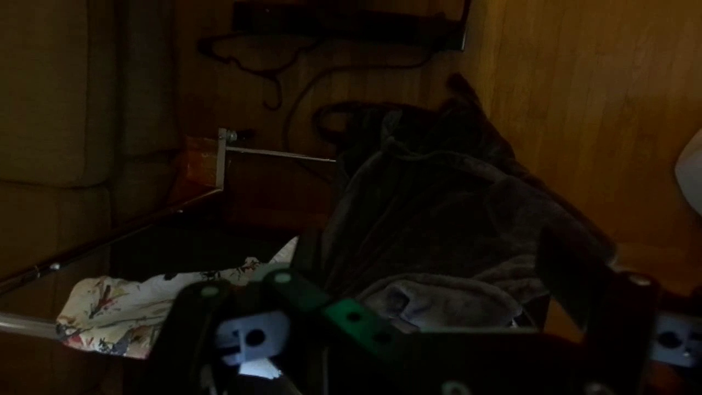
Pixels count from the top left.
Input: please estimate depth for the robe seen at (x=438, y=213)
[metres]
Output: That's 0.824 m.
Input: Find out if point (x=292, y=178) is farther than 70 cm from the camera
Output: Yes
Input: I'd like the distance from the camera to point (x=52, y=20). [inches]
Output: Looks like 31.8 in.
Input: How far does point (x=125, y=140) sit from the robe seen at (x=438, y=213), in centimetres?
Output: Roughly 81.9 cm in a straight line.
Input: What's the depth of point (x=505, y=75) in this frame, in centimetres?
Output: Around 122.9 cm.
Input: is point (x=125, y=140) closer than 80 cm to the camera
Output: No
